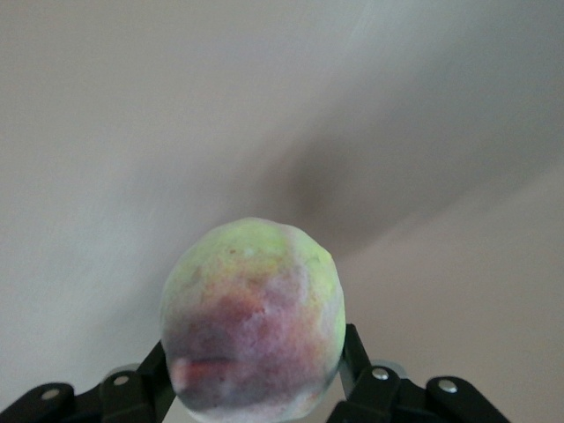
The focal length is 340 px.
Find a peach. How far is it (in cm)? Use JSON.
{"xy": [253, 304], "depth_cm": 10.2}
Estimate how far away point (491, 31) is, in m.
0.183
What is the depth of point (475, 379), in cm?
25.3
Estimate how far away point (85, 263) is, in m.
0.235
